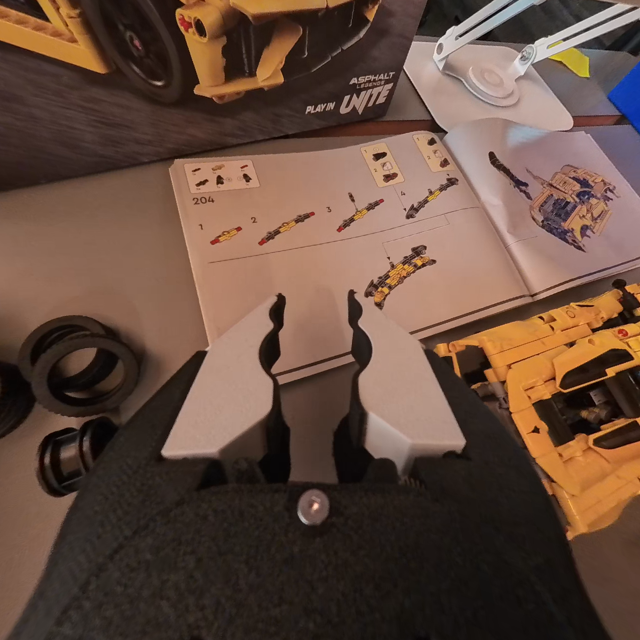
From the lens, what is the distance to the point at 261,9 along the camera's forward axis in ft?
0.546

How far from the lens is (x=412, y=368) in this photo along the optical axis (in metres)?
0.086

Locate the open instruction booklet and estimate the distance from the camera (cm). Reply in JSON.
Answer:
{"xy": [311, 242], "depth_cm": 21.5}

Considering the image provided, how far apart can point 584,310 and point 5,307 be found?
383mm

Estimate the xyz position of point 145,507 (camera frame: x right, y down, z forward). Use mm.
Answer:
(-34, 37, 53)

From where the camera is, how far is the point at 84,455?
123 millimetres

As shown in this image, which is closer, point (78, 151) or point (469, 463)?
point (469, 463)

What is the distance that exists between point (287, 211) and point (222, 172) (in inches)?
2.44

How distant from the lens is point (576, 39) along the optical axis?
31.4cm

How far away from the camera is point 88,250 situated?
0.598 ft

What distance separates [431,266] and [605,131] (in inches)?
16.06

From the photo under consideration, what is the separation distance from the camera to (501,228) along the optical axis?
250 mm

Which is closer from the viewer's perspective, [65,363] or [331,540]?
[331,540]

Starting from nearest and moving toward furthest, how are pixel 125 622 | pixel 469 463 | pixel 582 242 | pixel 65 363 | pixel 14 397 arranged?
pixel 125 622 < pixel 469 463 < pixel 14 397 < pixel 65 363 < pixel 582 242

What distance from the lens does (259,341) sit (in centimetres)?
9.7

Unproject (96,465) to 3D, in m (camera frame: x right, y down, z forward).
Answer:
(-0.051, 0.033, 0.062)

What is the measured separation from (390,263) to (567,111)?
0.396m

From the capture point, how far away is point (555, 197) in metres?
0.294
